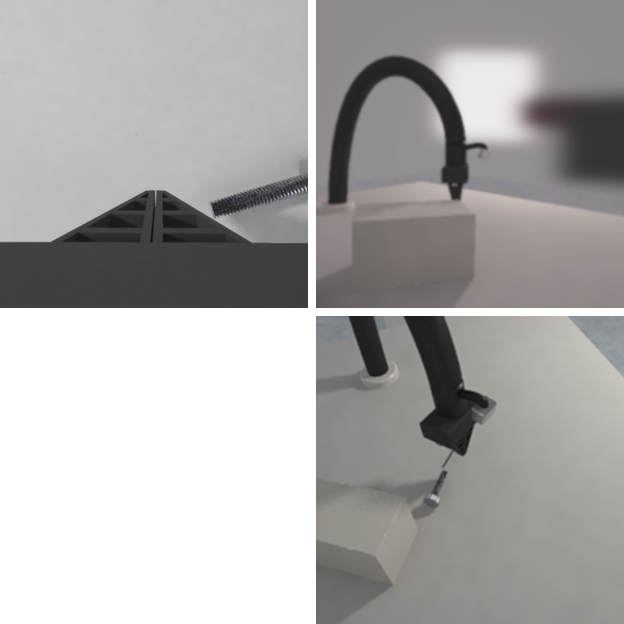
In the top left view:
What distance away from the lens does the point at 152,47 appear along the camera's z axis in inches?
6.04

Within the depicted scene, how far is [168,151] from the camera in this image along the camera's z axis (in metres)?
0.169

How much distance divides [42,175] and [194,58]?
120mm

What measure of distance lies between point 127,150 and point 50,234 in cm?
8.2

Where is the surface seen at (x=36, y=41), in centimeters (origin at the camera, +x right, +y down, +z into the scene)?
(-6.7, -6.5, 15.5)

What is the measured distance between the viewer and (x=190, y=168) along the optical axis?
0.172 metres

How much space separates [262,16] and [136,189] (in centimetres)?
12.7

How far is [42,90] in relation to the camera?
16.2 cm

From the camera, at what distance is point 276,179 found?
0.564ft

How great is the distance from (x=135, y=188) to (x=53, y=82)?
83 millimetres

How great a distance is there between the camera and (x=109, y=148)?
0.170 m

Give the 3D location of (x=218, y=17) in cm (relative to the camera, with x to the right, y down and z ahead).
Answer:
(3.6, -7.6, 14.8)

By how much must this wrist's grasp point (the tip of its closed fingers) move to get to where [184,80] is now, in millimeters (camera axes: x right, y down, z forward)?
(17, -67, 25)

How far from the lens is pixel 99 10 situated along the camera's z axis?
0.490 feet

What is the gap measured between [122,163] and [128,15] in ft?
0.284

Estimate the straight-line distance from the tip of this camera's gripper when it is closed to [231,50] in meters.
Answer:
0.096

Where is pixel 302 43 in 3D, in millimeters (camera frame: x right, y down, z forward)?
(85, -63, 150)

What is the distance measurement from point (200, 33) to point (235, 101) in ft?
0.146

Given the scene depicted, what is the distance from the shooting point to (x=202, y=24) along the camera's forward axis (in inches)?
5.88

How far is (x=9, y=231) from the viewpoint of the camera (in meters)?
0.188
